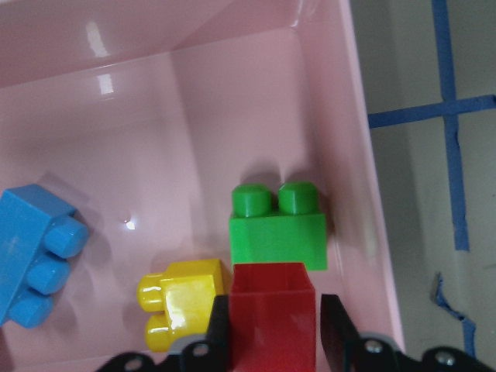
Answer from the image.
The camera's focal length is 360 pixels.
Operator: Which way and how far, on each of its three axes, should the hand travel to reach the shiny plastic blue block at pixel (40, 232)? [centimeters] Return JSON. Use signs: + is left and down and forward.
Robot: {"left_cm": 15.4, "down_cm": -1.6, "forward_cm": 8.7}
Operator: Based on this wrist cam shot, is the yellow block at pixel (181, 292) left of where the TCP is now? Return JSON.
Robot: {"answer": true}
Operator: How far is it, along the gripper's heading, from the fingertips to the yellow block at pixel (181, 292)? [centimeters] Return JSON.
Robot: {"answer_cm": 8.2}
